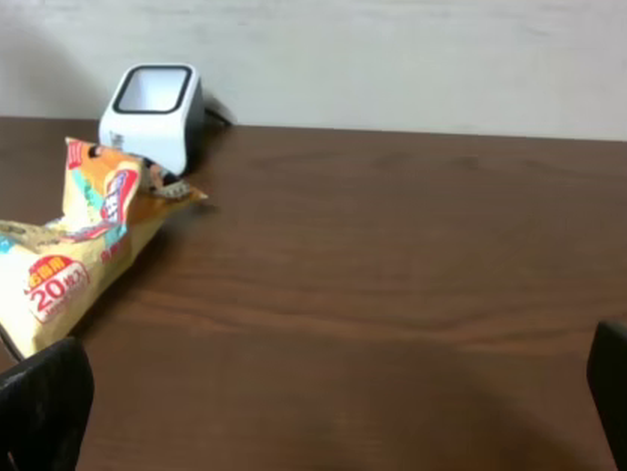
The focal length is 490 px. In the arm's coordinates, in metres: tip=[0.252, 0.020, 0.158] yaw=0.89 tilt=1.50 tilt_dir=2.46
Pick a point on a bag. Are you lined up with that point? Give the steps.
Bag: pixel (41, 264)
Spot straight below the gripper: below the picture
Offset right in the picture: about -0.181 m
Offset up in the picture: about 0.177 m
Picture right, in the arm's axes = (cos(yaw), sin(yaw)) = (cos(0.89), sin(0.89)) = (0.629, 0.777)
Picture up, in the arm's axes = (-sin(yaw), cos(yaw)) = (-0.777, 0.629)
Move = offset right * picture right + offset up * picture up = -0.181 * (0.629, 0.777) + 0.177 * (-0.777, 0.629) = (-0.251, -0.029) m
Goal = tip + move = (0.252, 0.020) + (-0.251, -0.029) = (0.001, -0.009) m
Distance to move = sqrt((-0.251)^2 + (-0.029)^2) = 0.253 m
Lined up (within 0.02 m)? 0.253 >= 0.02, so no
